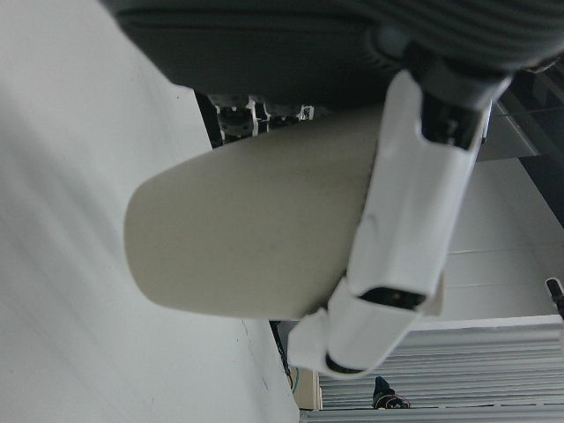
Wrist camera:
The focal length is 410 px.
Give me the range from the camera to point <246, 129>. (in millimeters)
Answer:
170 millimeters
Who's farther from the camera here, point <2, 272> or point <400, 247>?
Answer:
point <2, 272>
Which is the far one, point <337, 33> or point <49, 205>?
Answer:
point <49, 205>
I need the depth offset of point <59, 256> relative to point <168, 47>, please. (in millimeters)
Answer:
181 millimeters
